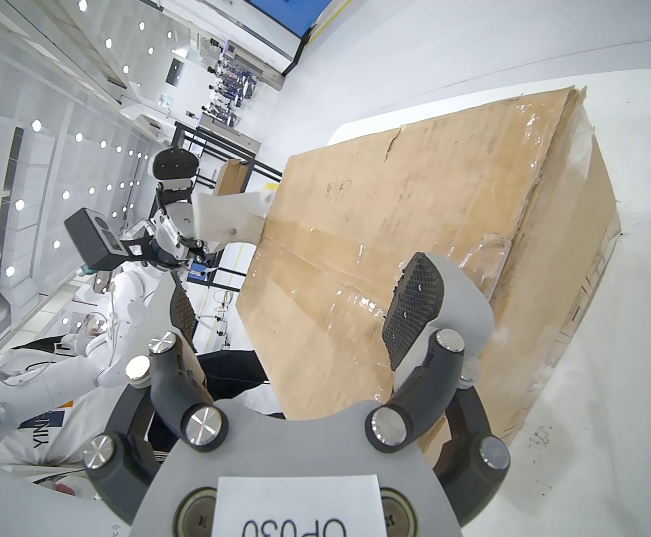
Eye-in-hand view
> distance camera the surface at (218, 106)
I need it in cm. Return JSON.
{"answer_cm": 435.9}
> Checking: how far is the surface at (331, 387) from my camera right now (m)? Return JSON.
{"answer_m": 0.150}
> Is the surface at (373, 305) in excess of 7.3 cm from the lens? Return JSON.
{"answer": true}
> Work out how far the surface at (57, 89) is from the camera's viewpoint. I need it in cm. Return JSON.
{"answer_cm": 363.3}
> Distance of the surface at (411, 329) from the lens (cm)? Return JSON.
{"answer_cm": 8.0}
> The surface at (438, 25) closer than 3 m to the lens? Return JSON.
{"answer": true}
